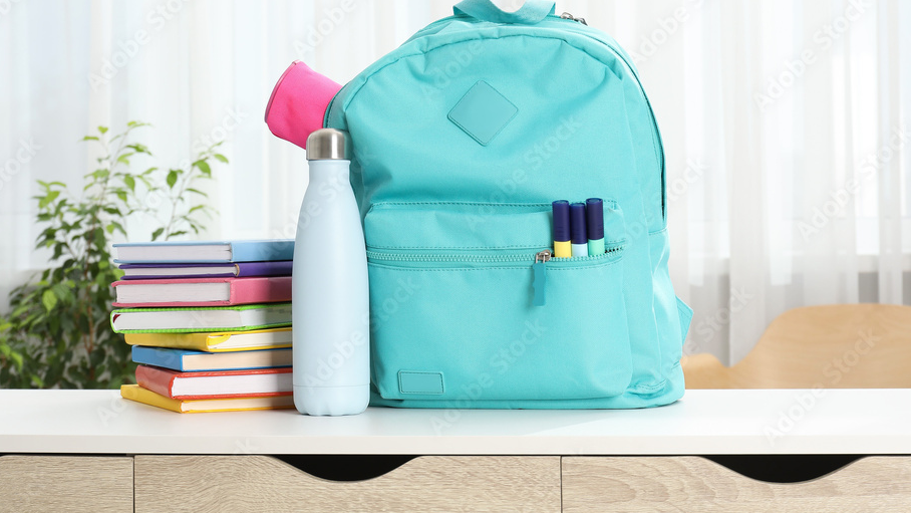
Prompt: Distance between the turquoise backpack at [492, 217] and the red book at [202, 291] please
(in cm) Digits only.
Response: 29.0

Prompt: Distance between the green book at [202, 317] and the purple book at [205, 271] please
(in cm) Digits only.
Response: 4.5

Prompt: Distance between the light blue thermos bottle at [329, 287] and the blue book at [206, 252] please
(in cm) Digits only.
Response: 14.3

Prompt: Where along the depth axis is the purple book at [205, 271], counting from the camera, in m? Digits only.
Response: 1.122

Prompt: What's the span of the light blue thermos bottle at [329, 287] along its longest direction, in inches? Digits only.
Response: 10.3

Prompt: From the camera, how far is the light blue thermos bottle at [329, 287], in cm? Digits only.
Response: 105.2

